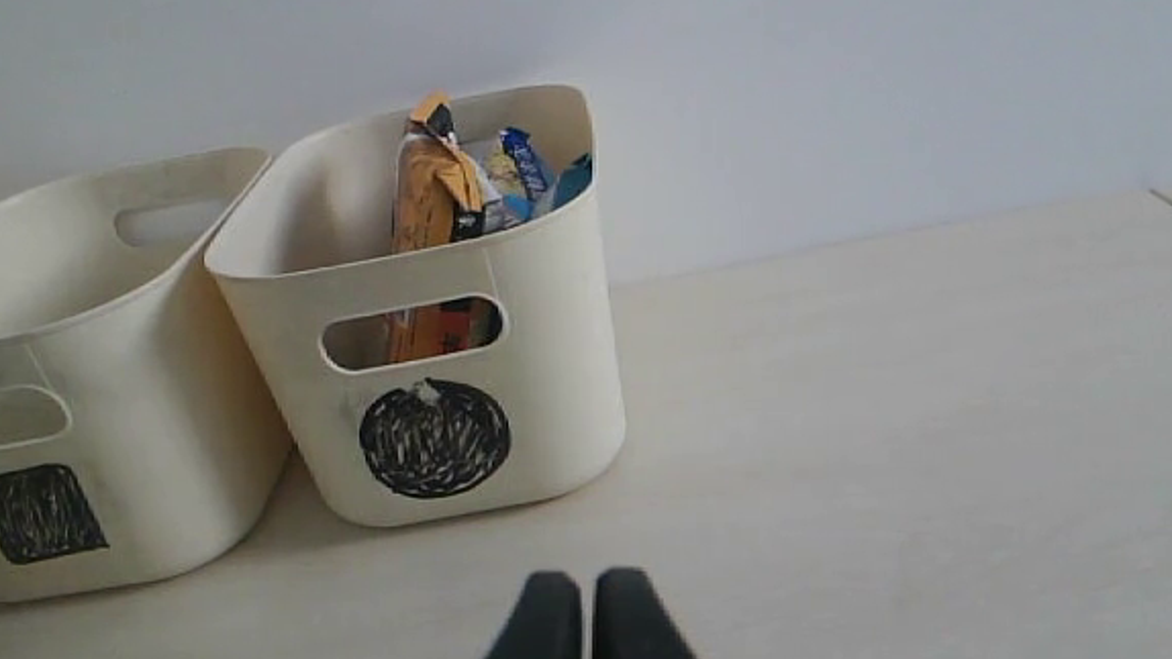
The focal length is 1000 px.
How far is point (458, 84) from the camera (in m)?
0.620
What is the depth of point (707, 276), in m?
0.689
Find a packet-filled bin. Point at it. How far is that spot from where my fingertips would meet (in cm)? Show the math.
Where the fingertips would meet: at (589, 637), depth ≈ 12.0 cm
Packet-filled bin: at (505, 423), depth ≈ 45.8 cm
Ahead = object depth - fingertip depth = 45.8 - 12.0 = 33.8 cm
Right of the fingertips ≈ -4.0 cm
Down from the fingertips ≈ -0.8 cm
Total distance = √(ahead² + right² + down²) = √(33.8² + (-4.0)² + (-0.8)²) = 34.0 cm
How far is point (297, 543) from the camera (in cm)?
50.2
